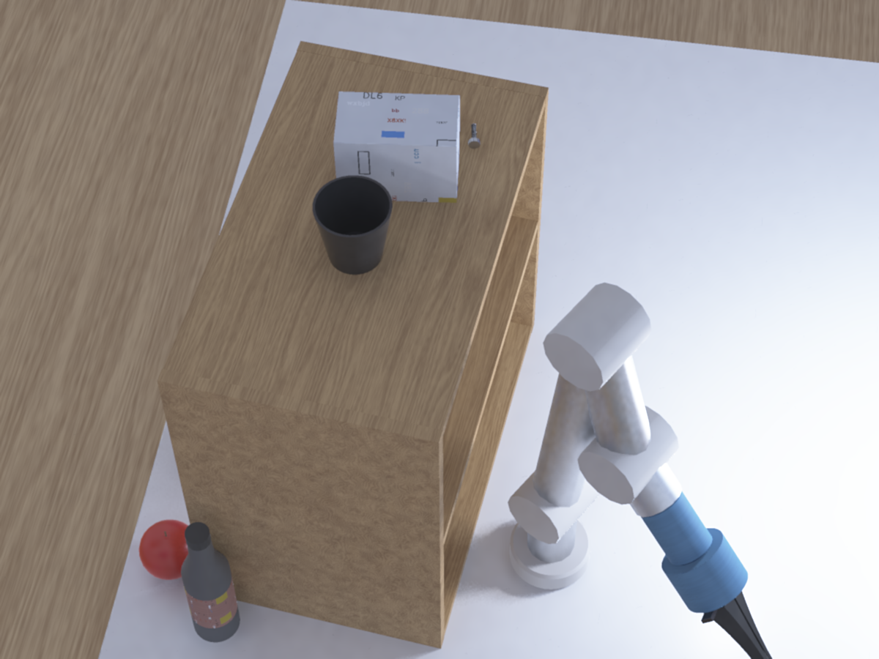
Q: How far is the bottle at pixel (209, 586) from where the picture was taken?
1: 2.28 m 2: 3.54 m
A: 1
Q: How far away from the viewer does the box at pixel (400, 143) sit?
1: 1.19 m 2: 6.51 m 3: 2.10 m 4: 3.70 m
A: 3
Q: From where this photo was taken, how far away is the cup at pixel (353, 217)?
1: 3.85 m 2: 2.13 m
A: 2
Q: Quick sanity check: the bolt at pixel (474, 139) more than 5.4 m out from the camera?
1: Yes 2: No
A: 2
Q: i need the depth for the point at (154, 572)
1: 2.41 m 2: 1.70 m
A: 1
